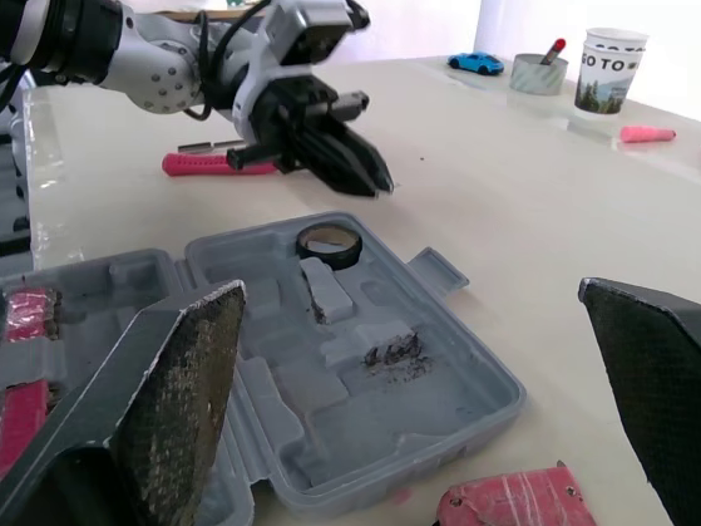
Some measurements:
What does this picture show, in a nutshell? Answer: It shows a robot's workspace with an open plastic case and assorted small items on a light table, seen from between two gripper fingers.
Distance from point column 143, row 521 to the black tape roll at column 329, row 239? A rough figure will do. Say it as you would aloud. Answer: Two hundred sixty-seven millimetres.
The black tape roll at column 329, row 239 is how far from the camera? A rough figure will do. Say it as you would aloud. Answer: Three hundred twenty-two millimetres.
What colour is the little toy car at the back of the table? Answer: The toy car is blue.
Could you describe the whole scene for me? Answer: An open grey plastic case lies on a pale tabletop, with a roll of black tape inside it and a robot arm reaching over the table behind it. Two dark gripper fingers frame the view, and some pinkish-red tools lie in and around the case. Toward the back are a blue toy car, a round container with a marker in it, a paper cup and a pink marker-like object.
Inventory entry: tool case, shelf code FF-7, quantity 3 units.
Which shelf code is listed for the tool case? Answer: The listed shelf code is FF-7.
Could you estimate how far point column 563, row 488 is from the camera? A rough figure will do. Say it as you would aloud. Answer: One hundred eighty-eight millimetres.
